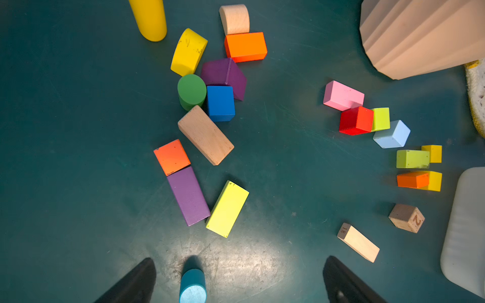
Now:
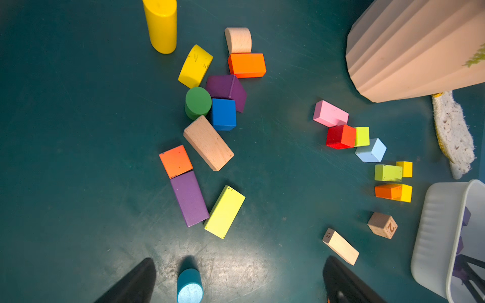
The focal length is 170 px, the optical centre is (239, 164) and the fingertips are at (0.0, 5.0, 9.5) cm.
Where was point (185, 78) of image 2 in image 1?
[177, 66]
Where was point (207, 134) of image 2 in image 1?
[203, 125]
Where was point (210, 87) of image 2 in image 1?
[205, 74]
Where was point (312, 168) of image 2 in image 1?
[324, 158]
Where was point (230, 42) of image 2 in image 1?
[225, 22]
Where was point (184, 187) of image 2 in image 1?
[182, 184]
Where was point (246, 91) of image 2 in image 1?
[246, 76]
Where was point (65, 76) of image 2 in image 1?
[53, 73]
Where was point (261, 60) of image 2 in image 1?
[261, 40]
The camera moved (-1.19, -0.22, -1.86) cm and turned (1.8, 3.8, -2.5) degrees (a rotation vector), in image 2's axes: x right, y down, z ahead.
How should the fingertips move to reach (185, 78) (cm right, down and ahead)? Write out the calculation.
Match in image 1: (177, 66)
Lens distortion: small
Corrected for the turn = (177, 66) rotated by (-1.8, -3.8, 2.5) degrees = (169, 68)
Disparity in x = 169 - 185 = -16 px
Pixels from centre = 169 - 239 = -70 px
Depth = (focal length × move right - pixels from centre × move ahead) / disparity = (170 × (-1.19) - (-70) × (-1.86)) / (-16) = (-202.3 - 130.2) / (-16) = -332.5 / (-16) = 20.8 cm
Right of the camera ≈ -6.6 cm
Down from the camera ≈ -9.9 cm
Offset = (right, down, depth) - fingertips = (-6.6, -9.9, 20.8) - (0.0, 5.0, 9.5) = (-6.6, -14.9, 11.3) cm
If I closed now, would that point be between the fingertips? no
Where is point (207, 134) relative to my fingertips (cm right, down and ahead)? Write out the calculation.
Match in image 1: (203, 125)
Lens distortion: small
Corrected for the turn = (203, 125) rotated by (-1.8, -3.8, 2.5) degrees = (193, 128)
Disparity in x = 193 - 207 = -14 px
Pixels from centre = 193 - 239 = -46 px
Depth = (focal length × move right - pixels from centre × move ahead) / disparity = (170 × (-1.19) - (-46) × (-1.86)) / (-14) = (-202.3 - 85.56) / (-14) = -287.86 / (-14) = 20.6 cm
Right of the camera ≈ -3.8 cm
Down from the camera ≈ -3.4 cm
Offset = (right, down, depth) - fingertips = (-3.8, -3.4, 20.6) - (0.0, 5.0, 9.5) = (-3.8, -8.4, 11.1) cm
If I closed now, would that point be between the fingertips? no
